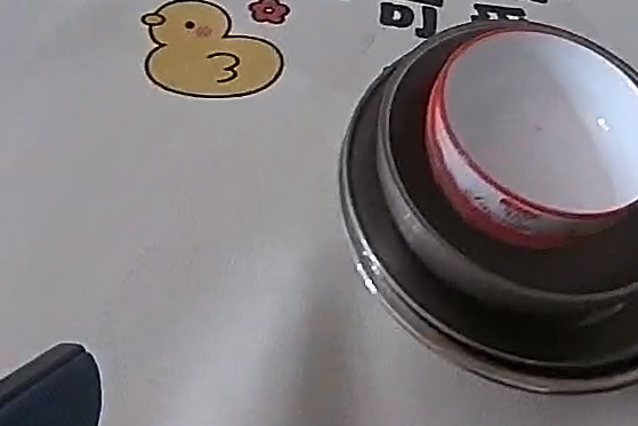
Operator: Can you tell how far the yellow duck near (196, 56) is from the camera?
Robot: Its depth is about 38.7 cm.
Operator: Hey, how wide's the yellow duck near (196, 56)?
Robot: It measures about 5.8 cm.
